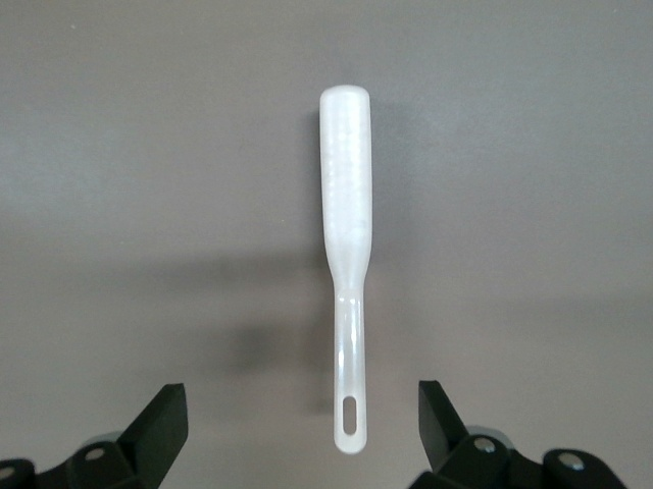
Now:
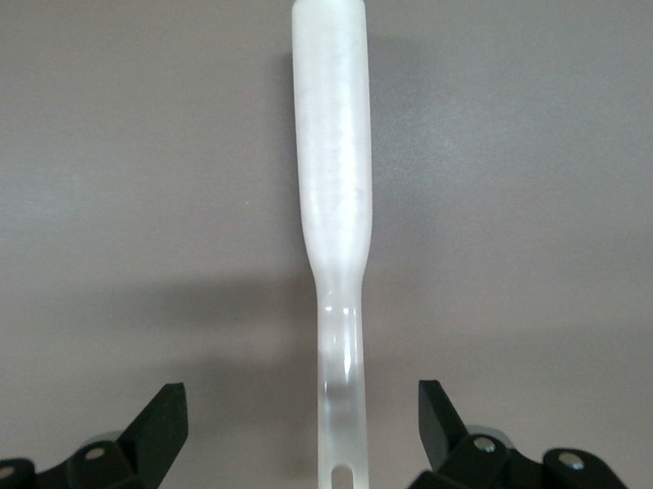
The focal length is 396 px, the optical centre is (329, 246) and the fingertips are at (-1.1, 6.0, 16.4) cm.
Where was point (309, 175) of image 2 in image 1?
[330, 211]
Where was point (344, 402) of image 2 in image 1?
[351, 359]
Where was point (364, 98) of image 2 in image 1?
[368, 158]
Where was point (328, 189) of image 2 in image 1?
[342, 221]
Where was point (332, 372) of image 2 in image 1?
[344, 340]
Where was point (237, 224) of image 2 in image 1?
[273, 231]
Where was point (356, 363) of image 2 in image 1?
[359, 334]
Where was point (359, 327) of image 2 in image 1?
[362, 311]
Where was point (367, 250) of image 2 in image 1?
[368, 260]
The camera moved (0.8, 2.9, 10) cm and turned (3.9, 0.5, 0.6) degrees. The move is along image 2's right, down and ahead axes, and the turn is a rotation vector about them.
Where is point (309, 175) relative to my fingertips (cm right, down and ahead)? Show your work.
Match in image 1: (330, 211)
Lens distortion: small
Without the rotation = (330, 211) rotated by (-3.9, -0.5, -0.6) degrees = (326, 238)
Disparity in y = 238 - 175 = 63 px
Pixels from centre = 238 - 246 = -8 px
Depth = (focal length * move down - pixels from centre * move ahead) / disparity = (396 * 2.9 - (-8) * 10) / 63 = (1148.4 - (-80)) / 63 = 1228.4 / 63 = 19.5 cm
Right of the camera = (x - centre x) * depth / focal length = (309 - 329) * 19.5 / 396 = -1.0 cm
Down from the camera = (y - centre y) * depth / focal length = (175 - 246) * 19.5 / 396 = -3.5 cm
Offset = (right, down, depth) - fingertips = (-1.0, -3.5, 19.5) - (-1.1, 6.0, 16.4) = (0.1, -9.5, 3.1) cm
If I closed now, would that point be between the fingertips? no
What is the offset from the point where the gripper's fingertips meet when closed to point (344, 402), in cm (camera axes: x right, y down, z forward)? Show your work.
Match in image 1: (351, 359)
Lens distortion: small
Without the rotation = (351, 359) rotated by (-3.9, -0.5, -0.6) degrees = (349, 388)
Disparity in y = 388 - 402 = -14 px
Pixels from centre = 388 - 246 = 142 px
Depth = (focal length * move down - pixels from centre * move ahead) / disparity = (396 * 2.9 - 142 * 10) / (-14) = (1148.4 - 1420) / (-14) = -271.6 / (-14) = 19.4 cm
Right of the camera = (x - centre x) * depth / focal length = (344 - 329) * 19.4 / 396 = 0.7 cm
Down from the camera = (y - centre y) * depth / focal length = (402 - 246) * 19.4 / 396 = 7.6 cm
Offset = (right, down, depth) - fingertips = (0.7, 7.6, 19.4) - (-1.1, 6.0, 16.4) = (1.8, 1.6, 3.0) cm
If I closed now, would that point be between the fingertips? no
